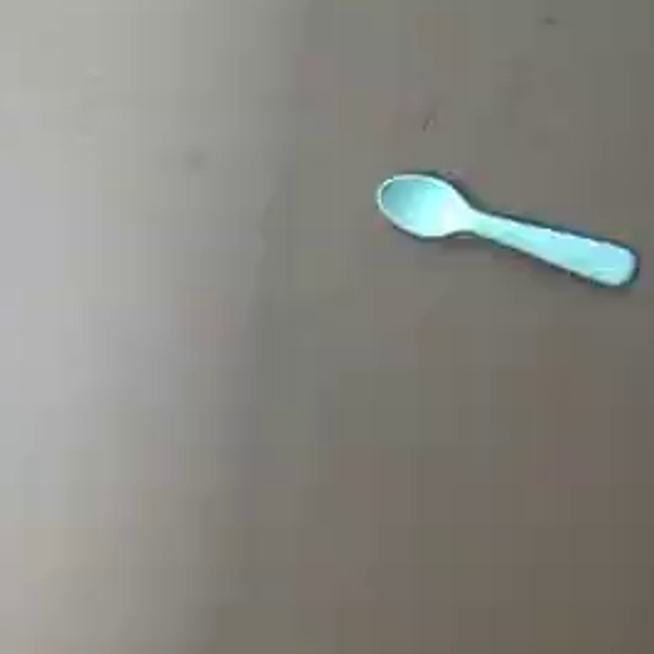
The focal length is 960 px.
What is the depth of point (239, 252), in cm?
56.3
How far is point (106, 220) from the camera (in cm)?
55.9
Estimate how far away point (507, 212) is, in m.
0.557
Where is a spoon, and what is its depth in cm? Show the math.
Location: (419, 202)
Endpoints: (376, 193), (635, 261)
Apparent span = sqrt((635 - 376)^2 + (261 - 193)^2) = 268 px
Actual span ≈ 15.9 cm
Distance = focal length * actual span / apparent span = 960 * 15.9 / 268 = 57.0 cm
